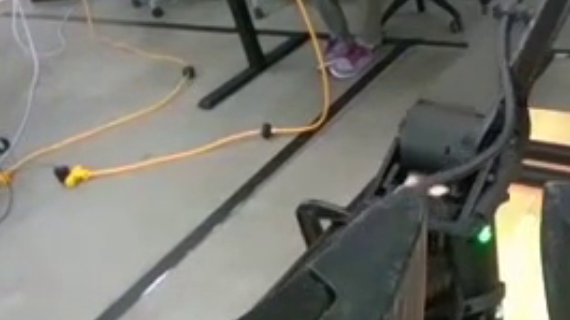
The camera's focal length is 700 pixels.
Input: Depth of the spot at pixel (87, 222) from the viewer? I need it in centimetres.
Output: 285.4 centimetres.
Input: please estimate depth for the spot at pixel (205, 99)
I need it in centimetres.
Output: 339.7 centimetres.
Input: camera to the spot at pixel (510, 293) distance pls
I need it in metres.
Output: 0.728 metres.
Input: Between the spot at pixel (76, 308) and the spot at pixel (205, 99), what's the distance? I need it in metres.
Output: 1.265 metres.
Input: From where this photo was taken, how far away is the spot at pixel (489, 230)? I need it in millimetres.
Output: 426 millimetres.
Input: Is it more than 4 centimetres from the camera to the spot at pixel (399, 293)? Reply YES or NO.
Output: YES.
